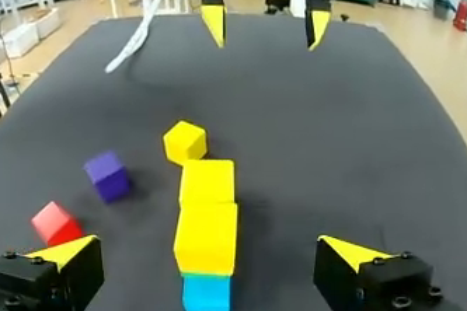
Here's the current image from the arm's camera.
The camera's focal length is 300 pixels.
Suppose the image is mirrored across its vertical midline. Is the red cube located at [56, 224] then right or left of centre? Right
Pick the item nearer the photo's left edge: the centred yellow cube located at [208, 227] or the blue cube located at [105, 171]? The blue cube
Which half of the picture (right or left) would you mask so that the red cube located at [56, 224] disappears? Left
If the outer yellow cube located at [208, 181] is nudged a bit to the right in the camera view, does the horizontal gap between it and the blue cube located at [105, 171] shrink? No
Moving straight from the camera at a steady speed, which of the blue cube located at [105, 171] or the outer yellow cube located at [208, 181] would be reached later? The blue cube
